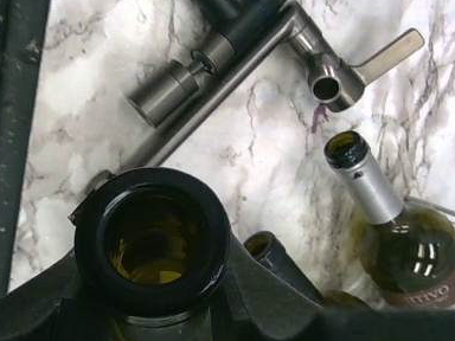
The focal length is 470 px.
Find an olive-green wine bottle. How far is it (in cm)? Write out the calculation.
Position in the image: (411, 250)
Edges: (357, 248), (426, 206)
Apparent size = sqrt((426 - 357)^2 + (248 - 206)^2) = 81 px
Physical size ≈ 6.0 cm
Distance from the camera = focal length * physical size / apparent size = 470 * 6.0 / 81 = 34.8 cm
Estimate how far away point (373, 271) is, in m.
0.351
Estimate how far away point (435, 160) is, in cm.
40.8
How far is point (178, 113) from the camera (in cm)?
31.4
